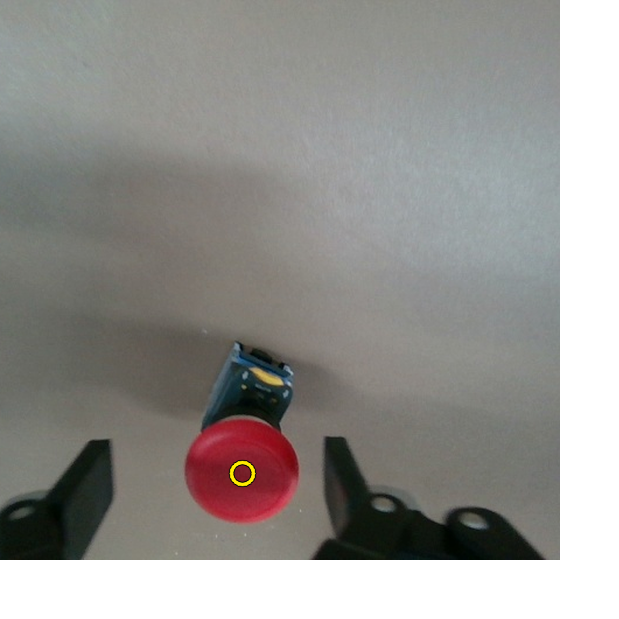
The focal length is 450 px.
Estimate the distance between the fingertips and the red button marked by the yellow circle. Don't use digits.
Two centimetres

